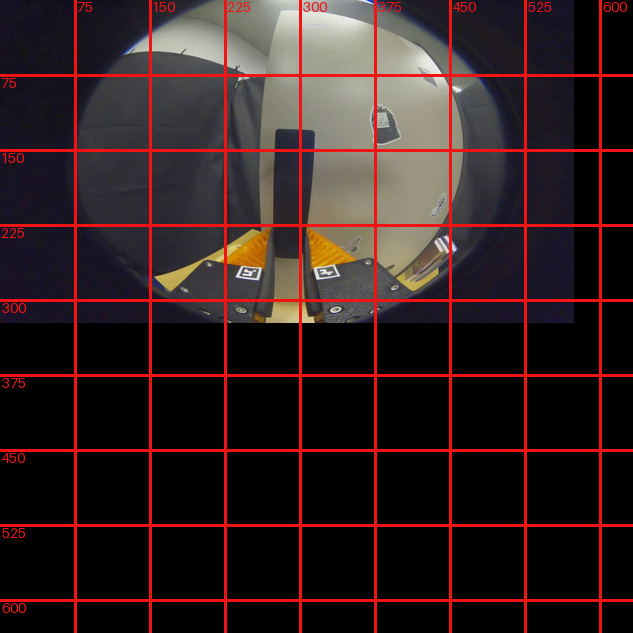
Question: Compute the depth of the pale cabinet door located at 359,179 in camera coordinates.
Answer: 14.3 centimeters

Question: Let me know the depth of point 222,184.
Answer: 115.0 centimeters

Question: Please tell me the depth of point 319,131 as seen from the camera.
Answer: 14.4 centimeters

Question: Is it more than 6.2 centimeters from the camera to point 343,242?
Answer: yes

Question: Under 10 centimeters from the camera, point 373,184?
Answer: no

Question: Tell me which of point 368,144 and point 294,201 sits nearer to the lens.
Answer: point 294,201

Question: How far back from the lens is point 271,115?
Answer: 14.5 centimeters

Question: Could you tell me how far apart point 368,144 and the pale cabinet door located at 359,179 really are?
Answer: 4.4 centimeters

